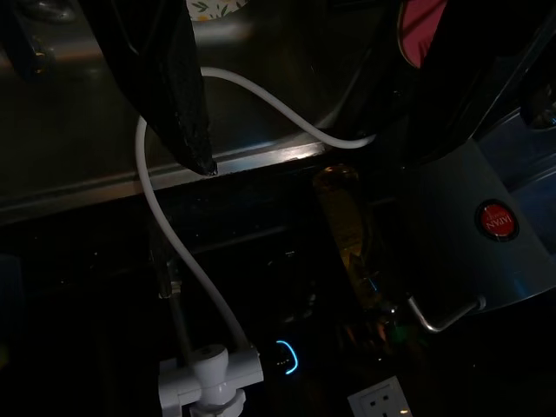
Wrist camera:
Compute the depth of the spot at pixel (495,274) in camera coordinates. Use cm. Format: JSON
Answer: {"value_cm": 36}
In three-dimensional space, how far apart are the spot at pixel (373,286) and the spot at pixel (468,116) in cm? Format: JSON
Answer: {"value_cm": 44}
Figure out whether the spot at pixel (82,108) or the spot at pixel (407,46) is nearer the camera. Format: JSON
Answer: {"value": "spot at pixel (407,46)"}
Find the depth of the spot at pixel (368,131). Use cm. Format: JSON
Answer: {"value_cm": 44}
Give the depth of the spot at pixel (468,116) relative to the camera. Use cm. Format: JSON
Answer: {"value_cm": 8}
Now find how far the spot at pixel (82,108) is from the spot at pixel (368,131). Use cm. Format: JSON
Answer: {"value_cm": 37}
